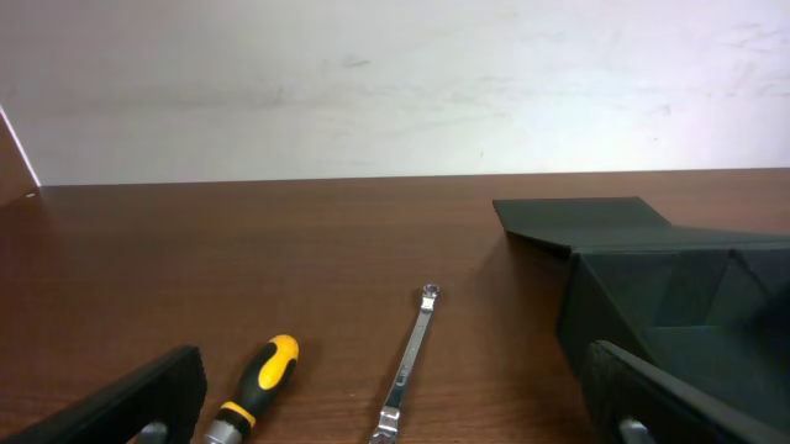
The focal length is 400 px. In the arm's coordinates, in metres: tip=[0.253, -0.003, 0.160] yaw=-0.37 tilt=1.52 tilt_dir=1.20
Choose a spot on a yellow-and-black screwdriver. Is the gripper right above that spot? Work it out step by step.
Yellow-and-black screwdriver: pixel (269, 369)
Where the gripper would land: below the picture
Error right in the picture ≈ -0.088 m
Error up in the picture ≈ 0.124 m
Picture right, in the arm's axes = (cos(yaw), sin(yaw)) = (cos(-0.37), sin(-0.37)) = (0.932, -0.362)
Picture up, in the arm's axes = (-sin(yaw), cos(yaw)) = (0.362, 0.932)
Move = error right × picture right + error up × picture up = -0.088 × (0.932, -0.362) + 0.124 × (0.362, 0.932) = (-0.037, 0.147) m
Target = tip + move = (0.253, -0.003) + (-0.037, 0.147) = (0.216, 0.144) m
Distance to move = √((-0.037)² + 0.147²) = 0.152 m
Lined up (within 0.02 m)? 0.152 ≥ 0.02, so no
